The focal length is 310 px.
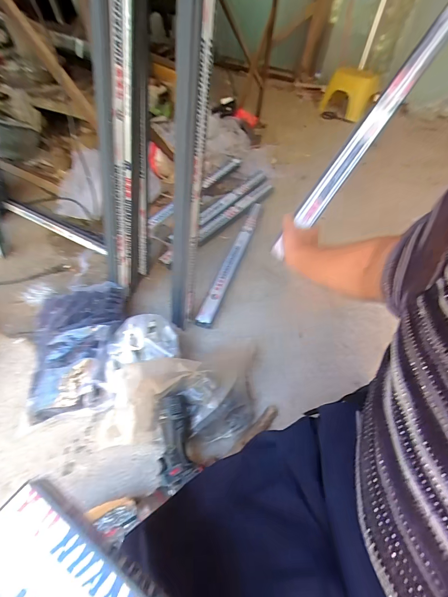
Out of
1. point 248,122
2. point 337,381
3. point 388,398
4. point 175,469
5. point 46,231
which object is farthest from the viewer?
point 248,122

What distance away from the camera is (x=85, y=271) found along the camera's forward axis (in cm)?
100.9

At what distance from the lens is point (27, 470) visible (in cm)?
64.5

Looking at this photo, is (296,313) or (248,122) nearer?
(296,313)

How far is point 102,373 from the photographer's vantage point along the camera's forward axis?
0.684 metres

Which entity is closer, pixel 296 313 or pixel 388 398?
pixel 388 398

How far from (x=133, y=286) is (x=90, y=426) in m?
0.429

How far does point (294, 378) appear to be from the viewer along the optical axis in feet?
2.692

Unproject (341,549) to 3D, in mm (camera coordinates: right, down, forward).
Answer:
(108, 232, 283)

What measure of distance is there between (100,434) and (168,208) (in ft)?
2.762

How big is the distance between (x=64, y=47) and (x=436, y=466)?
7.080 feet

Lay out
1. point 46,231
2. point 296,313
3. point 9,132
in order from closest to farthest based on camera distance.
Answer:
1. point 296,313
2. point 46,231
3. point 9,132

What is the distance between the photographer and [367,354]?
87.1 cm

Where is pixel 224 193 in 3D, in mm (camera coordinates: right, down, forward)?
(1, -467, 1360)

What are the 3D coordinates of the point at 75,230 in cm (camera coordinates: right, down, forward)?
(-53.6, -24.4, 110.4)

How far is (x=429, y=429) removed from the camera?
0.602 ft

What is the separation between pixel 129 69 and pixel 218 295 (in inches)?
23.06

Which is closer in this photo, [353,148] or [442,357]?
[442,357]

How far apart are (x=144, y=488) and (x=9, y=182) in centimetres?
132.1

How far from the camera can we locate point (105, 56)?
570 mm

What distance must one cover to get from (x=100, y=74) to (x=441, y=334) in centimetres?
70.4

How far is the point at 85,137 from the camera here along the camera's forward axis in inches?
57.32

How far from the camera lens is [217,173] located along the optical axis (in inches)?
54.88
